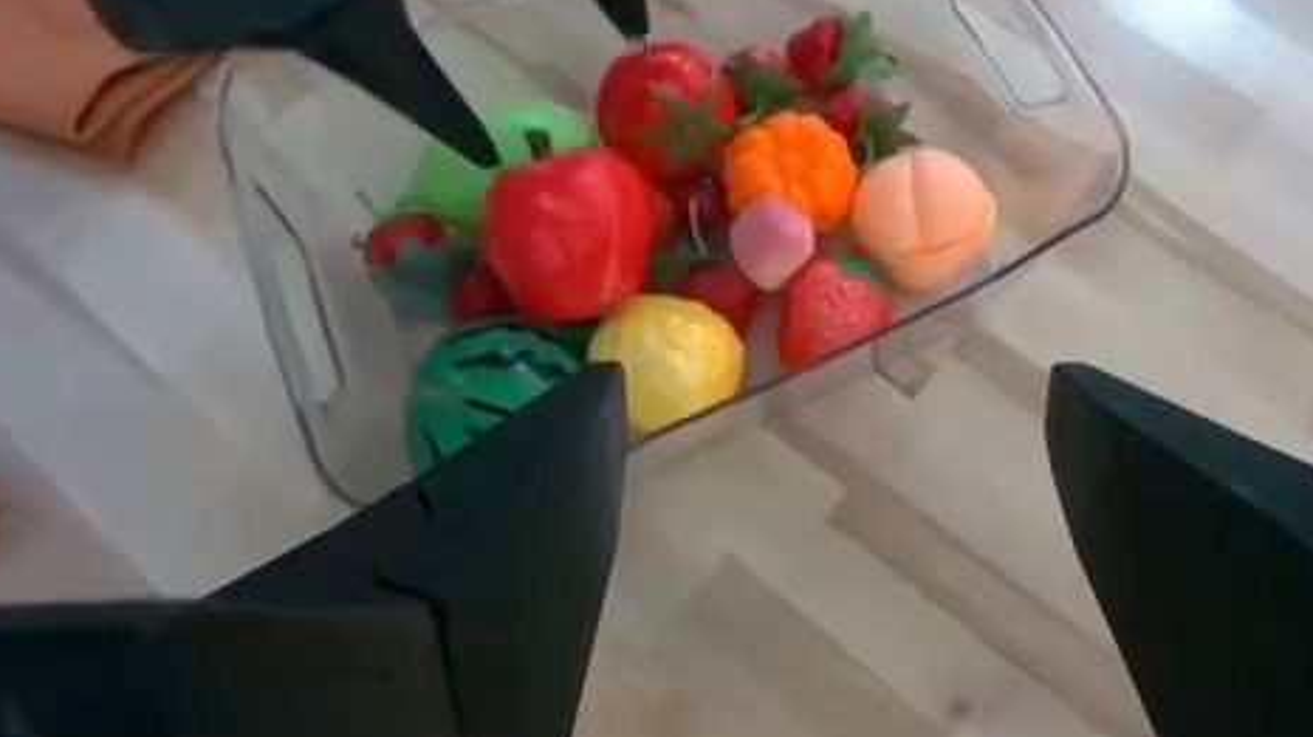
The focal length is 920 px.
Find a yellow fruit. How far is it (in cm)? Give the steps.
Pixel: (662, 337)
Opposite edges: (631, 297), (703, 409)
Span in the image = sqrt((703 - 631)^2 + (409 - 297)^2) = 133 px
Actual span ≈ 4.7 cm
Distance from the camera = focal length * actual span / span in the image = 920 * 4.7 / 133 = 32.5 cm
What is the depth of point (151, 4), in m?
0.192
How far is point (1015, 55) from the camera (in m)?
0.430
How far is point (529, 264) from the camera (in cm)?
30.2
